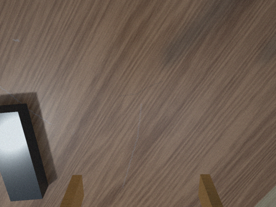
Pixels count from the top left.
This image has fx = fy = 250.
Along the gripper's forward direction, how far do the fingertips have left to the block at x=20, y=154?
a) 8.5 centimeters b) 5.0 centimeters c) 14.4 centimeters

b) 5.0 centimeters

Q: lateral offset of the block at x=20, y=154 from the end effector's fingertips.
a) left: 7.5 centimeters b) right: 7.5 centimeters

a) left: 7.5 centimeters

